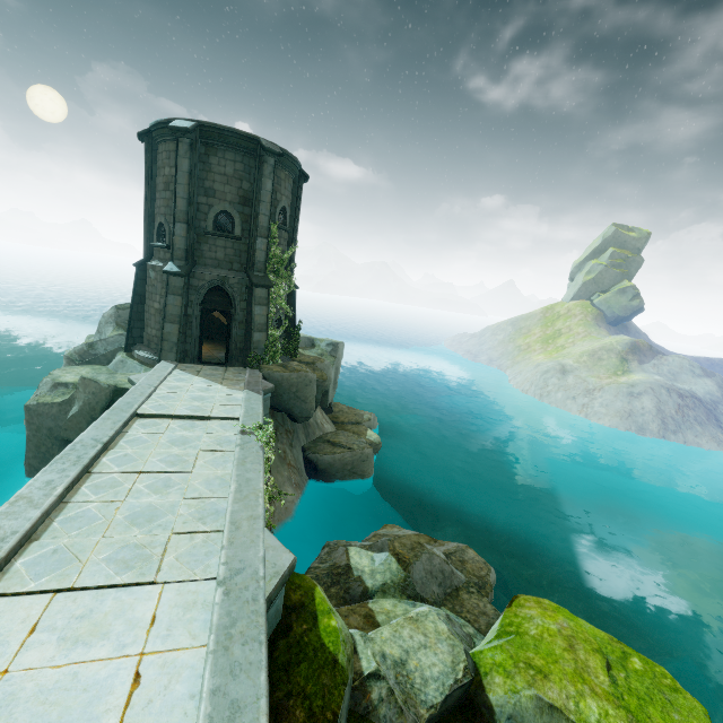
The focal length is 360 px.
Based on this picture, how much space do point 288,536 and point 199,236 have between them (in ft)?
42.3

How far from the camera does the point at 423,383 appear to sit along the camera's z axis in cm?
5869

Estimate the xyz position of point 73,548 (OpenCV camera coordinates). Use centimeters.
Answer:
(-440, 286, 553)

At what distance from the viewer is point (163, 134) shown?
1508cm

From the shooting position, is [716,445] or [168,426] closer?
[168,426]

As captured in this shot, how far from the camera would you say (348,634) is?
6477mm

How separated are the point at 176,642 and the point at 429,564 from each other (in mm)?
7855

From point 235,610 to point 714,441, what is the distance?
43.6 m

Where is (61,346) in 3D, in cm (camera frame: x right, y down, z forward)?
(-5730, -291, 6906)

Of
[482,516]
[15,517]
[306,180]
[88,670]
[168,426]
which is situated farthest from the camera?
[482,516]

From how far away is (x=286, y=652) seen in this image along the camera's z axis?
18.0ft

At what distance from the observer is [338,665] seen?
5527 millimetres

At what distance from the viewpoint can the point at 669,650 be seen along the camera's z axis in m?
16.8

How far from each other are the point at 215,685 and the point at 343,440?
15.1 meters

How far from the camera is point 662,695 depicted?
6766 millimetres

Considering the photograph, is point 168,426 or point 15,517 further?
point 168,426

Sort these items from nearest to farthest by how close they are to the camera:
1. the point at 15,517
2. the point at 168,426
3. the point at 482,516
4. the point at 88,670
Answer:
the point at 88,670, the point at 15,517, the point at 168,426, the point at 482,516

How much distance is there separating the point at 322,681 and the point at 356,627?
310cm

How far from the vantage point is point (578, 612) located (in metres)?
19.7

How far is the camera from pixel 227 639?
171 inches

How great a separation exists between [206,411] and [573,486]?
29.5 metres

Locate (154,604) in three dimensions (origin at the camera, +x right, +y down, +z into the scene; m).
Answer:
(-2.80, 3.29, 4.88)

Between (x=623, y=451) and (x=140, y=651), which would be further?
(x=623, y=451)
